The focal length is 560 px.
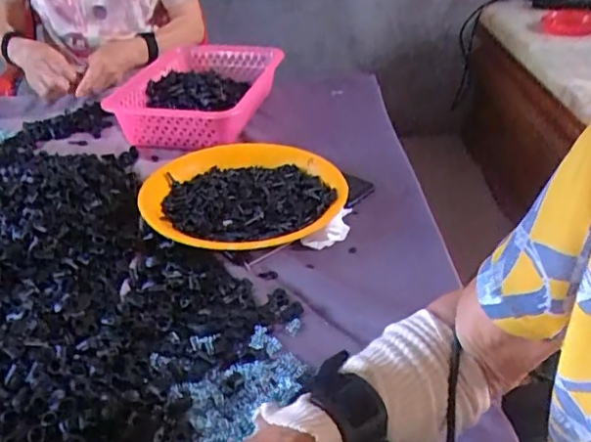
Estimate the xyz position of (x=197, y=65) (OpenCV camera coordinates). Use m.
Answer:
(-0.190, -0.301, 1.076)

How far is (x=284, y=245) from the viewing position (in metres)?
0.606

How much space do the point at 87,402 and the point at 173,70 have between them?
711 millimetres

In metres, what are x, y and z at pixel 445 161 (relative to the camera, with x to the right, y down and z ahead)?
(0.507, -0.200, 1.882)

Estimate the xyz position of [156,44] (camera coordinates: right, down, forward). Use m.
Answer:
(-0.281, -0.355, 1.123)

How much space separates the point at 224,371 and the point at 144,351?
7.4 centimetres

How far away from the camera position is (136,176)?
31.34 inches

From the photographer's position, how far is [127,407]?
41.8 centimetres

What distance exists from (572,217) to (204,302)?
1.214ft

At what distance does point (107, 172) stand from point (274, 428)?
0.578 metres

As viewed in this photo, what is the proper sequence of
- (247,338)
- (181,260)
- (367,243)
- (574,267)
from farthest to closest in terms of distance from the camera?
(367,243), (181,260), (247,338), (574,267)

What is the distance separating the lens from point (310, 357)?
50.1 centimetres

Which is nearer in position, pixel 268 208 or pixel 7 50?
pixel 268 208

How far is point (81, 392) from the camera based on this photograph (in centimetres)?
42.1

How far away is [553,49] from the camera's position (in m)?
1.317

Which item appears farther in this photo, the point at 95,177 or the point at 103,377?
the point at 95,177

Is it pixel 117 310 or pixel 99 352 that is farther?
pixel 117 310

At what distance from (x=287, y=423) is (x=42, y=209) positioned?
473mm

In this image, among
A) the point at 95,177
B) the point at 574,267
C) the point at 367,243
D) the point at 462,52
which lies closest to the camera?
the point at 574,267

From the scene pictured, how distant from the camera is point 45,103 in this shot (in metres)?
0.990

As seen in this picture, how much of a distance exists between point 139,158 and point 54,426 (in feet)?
1.688

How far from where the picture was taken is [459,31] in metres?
1.851

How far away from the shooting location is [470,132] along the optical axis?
5.942 ft
